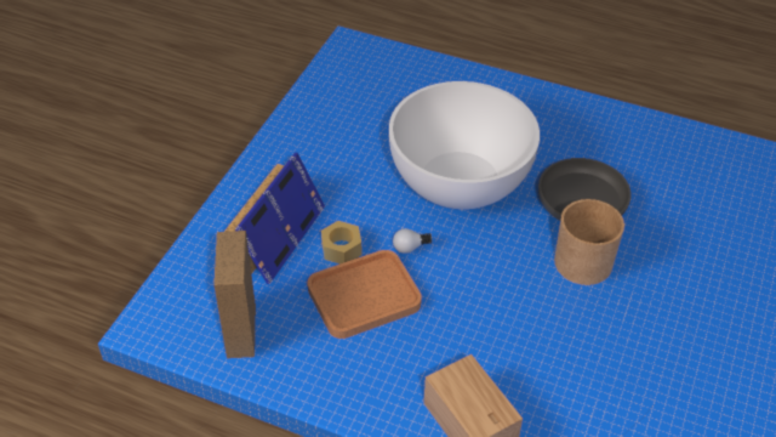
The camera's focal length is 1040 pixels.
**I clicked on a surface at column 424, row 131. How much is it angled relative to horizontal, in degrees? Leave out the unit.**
58

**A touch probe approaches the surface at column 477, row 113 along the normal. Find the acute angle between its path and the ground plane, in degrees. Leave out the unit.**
21

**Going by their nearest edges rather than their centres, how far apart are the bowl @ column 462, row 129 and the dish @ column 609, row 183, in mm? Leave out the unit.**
20

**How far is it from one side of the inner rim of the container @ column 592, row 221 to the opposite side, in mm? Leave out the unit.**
56

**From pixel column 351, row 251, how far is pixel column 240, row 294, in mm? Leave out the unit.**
171

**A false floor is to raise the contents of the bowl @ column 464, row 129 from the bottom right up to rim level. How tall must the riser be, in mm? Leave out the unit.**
72

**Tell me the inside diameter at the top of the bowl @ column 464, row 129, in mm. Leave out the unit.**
150

